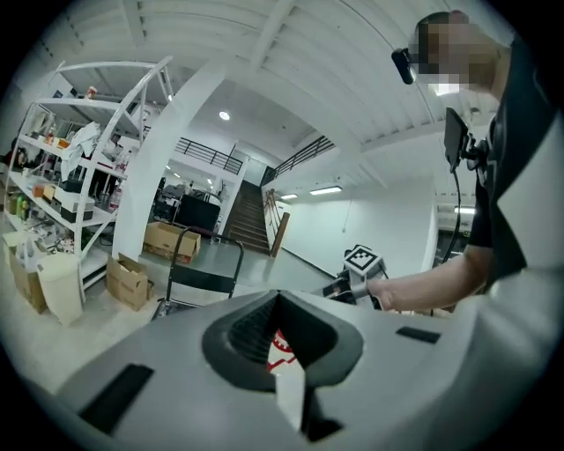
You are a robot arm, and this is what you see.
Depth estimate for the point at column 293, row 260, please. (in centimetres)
391.9
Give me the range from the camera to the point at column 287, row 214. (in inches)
144.2
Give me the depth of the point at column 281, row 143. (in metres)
6.319
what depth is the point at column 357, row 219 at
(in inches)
118.8
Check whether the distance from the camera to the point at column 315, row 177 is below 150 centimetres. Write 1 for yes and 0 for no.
0
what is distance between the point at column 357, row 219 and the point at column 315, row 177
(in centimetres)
163.6
